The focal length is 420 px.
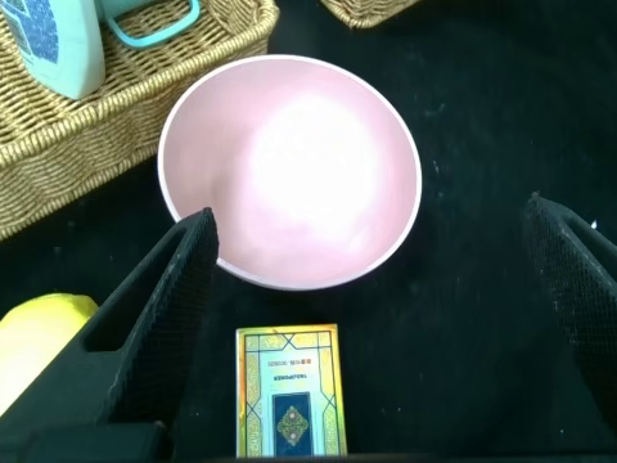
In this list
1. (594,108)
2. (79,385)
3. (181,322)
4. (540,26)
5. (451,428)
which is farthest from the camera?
(540,26)

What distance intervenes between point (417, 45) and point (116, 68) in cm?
26.1

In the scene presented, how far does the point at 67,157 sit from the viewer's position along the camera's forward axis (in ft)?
0.798

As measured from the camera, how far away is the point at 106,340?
0.260 feet

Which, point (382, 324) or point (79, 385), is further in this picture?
point (382, 324)

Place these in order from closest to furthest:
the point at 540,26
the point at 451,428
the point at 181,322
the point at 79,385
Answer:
the point at 79,385 → the point at 181,322 → the point at 451,428 → the point at 540,26

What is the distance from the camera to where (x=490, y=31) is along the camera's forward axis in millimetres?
411

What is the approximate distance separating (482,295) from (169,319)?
0.264 m

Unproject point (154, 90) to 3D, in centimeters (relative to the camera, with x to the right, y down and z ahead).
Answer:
(-8.8, -8.1, 24.5)

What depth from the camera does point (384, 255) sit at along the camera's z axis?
0.225 metres

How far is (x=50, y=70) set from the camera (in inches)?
10.62

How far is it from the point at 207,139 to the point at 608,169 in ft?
1.170

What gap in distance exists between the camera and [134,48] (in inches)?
12.24

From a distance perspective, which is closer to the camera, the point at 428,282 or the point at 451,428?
the point at 451,428

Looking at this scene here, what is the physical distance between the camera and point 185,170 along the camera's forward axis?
0.812 ft

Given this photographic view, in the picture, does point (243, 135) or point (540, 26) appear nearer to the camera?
point (243, 135)

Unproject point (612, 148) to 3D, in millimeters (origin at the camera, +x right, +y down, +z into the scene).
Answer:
(292, -80, 376)

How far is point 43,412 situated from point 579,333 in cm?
10.5

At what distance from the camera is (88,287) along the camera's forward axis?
258 millimetres

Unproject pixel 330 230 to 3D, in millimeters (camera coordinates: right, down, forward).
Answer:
(16, 0, 285)

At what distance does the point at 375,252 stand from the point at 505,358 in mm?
133

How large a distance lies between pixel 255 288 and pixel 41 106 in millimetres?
191

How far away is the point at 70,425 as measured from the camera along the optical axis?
6.3 cm
